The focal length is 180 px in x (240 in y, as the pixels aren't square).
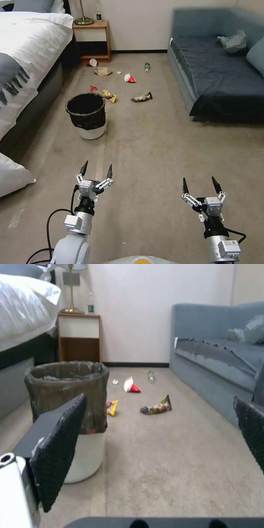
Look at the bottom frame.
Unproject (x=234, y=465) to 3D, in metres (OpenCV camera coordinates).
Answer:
(0.374, 0.192, 0.635)

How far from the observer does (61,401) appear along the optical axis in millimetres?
474

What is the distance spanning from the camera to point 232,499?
1.669 ft

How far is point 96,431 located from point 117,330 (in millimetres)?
1560

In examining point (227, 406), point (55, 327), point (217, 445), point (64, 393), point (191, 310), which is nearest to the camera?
point (64, 393)

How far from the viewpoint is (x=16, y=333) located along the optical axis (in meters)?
0.982

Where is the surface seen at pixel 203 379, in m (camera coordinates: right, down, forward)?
(0.496, -0.085, 1.227)

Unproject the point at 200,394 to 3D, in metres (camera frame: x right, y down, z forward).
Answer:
(0.502, -0.009, 1.290)

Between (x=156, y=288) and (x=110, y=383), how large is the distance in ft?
3.207

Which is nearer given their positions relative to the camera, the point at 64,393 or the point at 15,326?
the point at 64,393

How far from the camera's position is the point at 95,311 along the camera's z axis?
1.872 meters

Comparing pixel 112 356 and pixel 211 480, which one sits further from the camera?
pixel 112 356

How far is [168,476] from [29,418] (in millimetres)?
752

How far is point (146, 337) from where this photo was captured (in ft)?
6.575

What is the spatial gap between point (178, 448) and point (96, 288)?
61.50 inches

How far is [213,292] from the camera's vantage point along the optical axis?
2.000 metres

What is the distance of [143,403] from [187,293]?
131.1cm

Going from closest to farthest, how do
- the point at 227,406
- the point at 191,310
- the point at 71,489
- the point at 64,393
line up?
the point at 64,393, the point at 71,489, the point at 227,406, the point at 191,310

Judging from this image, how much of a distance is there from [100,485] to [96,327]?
1299 mm

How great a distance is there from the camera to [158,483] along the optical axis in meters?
0.563

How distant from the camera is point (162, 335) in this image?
2.021 metres

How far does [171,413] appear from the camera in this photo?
1020 mm

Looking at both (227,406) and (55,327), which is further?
(55,327)
